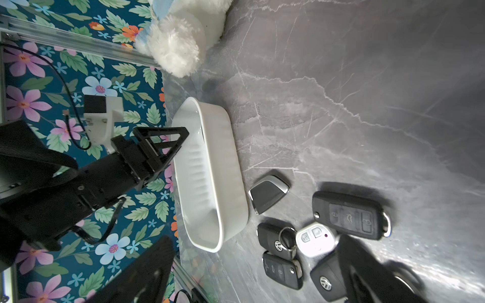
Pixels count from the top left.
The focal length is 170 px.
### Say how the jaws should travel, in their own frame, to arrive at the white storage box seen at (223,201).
left by 3.8 cm, then down by 8.9 cm, then forward by 12.8 cm

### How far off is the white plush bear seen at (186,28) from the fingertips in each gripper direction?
left by 7.8 cm, then up by 11.7 cm, then forward by 18.2 cm

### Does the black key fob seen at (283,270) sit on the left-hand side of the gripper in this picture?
no

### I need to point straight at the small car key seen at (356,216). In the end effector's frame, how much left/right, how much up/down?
right by 9.8 cm, then down by 3.4 cm

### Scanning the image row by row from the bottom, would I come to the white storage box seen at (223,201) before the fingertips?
no

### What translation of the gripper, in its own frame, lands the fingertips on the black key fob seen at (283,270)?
right by 4.6 cm, then down by 14.9 cm, then forward by 7.2 cm

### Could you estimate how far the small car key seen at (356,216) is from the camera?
about 15.6 cm

